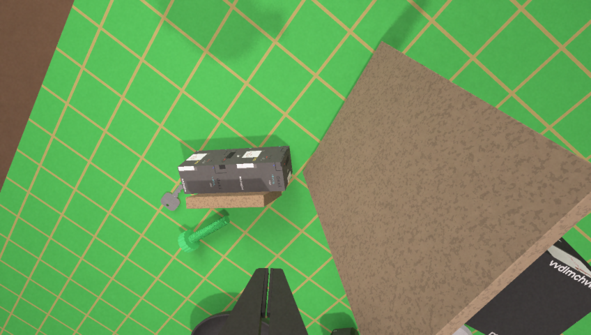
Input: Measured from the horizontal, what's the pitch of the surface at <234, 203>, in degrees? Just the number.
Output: 19
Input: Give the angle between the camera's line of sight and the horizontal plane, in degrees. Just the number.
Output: 65
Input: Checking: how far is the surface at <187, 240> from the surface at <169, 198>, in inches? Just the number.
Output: 2.4
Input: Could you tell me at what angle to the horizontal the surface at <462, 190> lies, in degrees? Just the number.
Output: 69
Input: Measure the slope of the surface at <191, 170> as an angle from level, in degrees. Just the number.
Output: 0
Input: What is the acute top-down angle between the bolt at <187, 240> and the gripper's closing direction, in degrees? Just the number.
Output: 35
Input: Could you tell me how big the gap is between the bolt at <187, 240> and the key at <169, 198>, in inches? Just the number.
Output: 1.3
